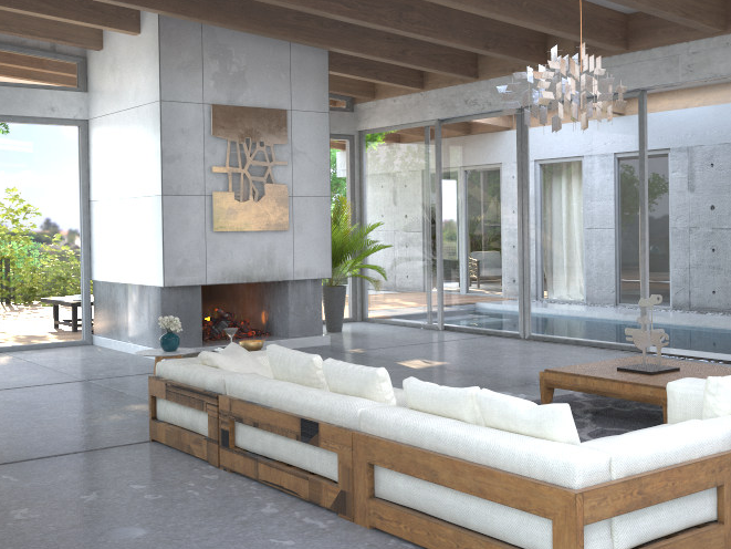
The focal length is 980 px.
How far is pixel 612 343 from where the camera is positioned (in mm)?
10453

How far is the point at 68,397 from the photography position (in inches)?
323

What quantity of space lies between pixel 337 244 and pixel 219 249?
2.33m

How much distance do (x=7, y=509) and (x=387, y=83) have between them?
853cm

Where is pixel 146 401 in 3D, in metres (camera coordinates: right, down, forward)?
(-1.72, 1.00, 7.95)

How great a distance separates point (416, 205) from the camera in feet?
42.8

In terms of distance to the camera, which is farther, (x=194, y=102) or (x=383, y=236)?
(x=383, y=236)

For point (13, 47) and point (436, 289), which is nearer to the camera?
point (13, 47)

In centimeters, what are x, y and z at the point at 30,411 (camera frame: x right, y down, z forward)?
(-252, 103, 765)

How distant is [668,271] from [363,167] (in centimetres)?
501

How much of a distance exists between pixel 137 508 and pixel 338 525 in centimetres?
106

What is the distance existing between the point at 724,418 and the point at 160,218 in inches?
286

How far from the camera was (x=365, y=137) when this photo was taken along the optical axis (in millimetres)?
13974

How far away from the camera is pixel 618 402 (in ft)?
23.9

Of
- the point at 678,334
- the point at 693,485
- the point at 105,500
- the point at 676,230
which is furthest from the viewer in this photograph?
the point at 676,230

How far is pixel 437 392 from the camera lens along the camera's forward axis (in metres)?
4.32

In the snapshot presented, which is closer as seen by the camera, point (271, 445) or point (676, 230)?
point (271, 445)

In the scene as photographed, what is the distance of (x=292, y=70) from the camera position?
11046 millimetres

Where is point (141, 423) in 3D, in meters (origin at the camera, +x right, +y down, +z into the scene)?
(-1.57, 1.04, 7.05)

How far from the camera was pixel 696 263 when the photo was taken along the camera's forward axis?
565 inches

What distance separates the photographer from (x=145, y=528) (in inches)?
180

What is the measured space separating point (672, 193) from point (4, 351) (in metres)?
9.55

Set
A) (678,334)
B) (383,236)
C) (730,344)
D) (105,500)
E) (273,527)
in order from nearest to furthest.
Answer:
(273,527)
(105,500)
(730,344)
(678,334)
(383,236)
